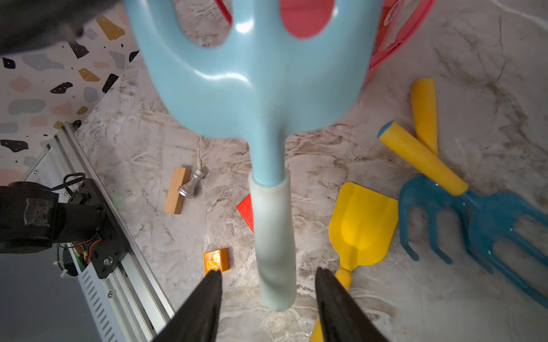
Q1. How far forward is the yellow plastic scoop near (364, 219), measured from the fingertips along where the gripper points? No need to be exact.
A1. Roughly 13 centimeters

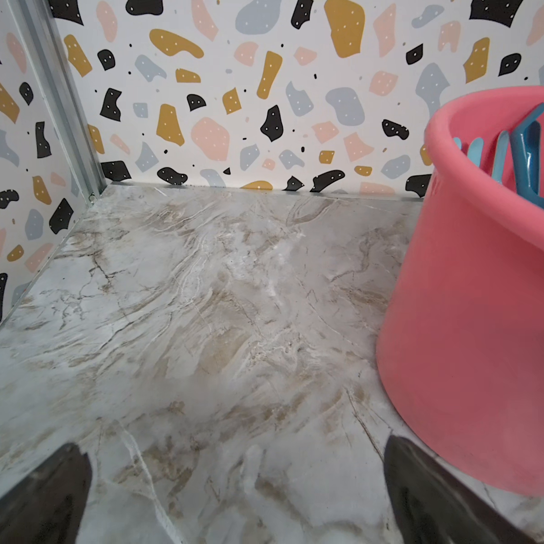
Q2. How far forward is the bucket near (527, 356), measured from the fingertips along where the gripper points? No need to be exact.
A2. Roughly 4 centimeters

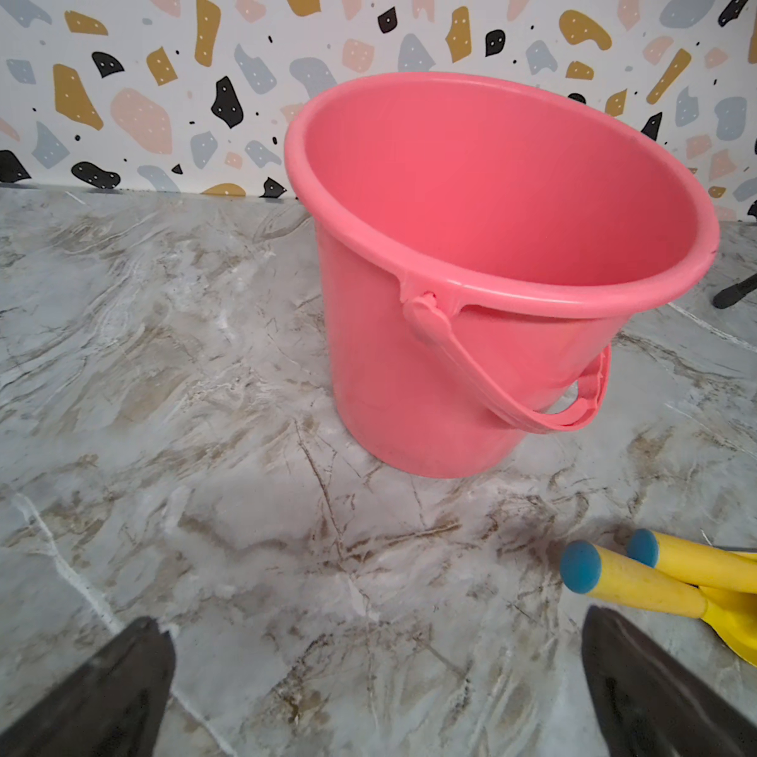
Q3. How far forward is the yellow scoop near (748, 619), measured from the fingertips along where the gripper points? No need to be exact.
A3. Roughly 11 centimeters

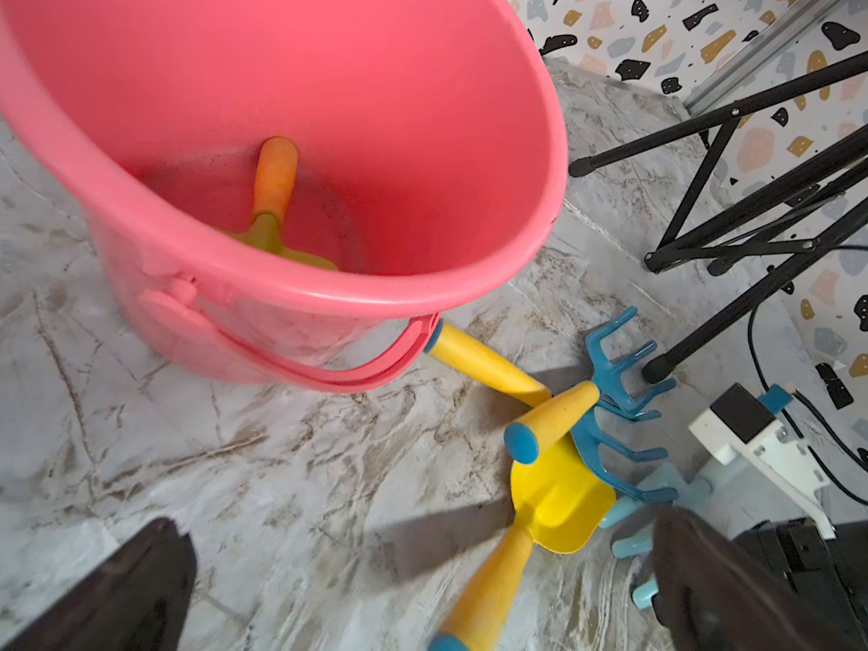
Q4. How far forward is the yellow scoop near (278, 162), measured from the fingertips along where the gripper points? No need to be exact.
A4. Roughly 23 centimeters

